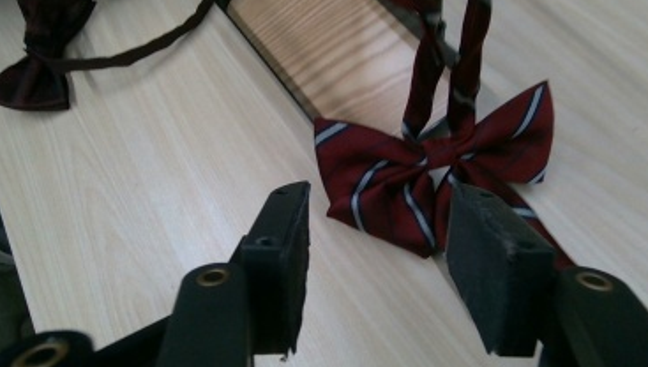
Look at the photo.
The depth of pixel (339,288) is 0.232 meters.
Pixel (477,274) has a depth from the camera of 0.082 meters.
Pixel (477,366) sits 0.204 meters from the camera.
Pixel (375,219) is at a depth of 0.214 meters.
